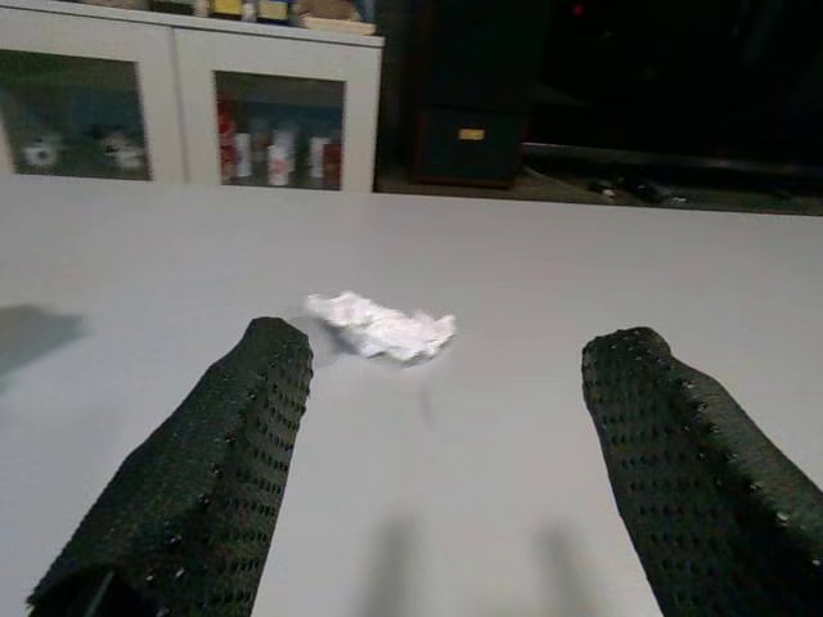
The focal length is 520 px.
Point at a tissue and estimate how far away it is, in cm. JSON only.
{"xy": [382, 325], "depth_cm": 33.0}
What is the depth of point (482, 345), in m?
0.350
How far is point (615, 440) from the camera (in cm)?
9.2
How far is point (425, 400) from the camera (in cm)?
29.0
